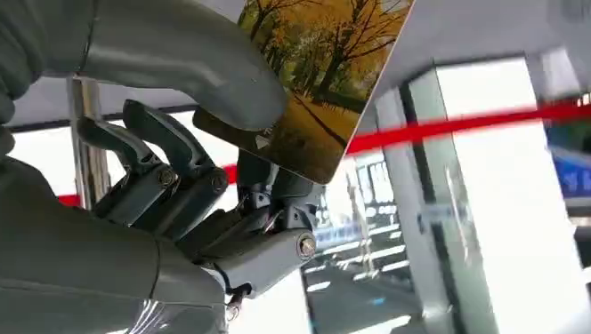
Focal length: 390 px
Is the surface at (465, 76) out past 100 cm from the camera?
yes
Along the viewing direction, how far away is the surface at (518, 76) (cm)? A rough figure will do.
~323 cm
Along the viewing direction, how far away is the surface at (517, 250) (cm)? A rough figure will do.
~301 cm
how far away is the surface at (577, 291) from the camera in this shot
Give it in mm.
~3116 mm
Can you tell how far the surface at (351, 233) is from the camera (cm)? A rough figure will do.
~341 cm
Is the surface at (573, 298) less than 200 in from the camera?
yes
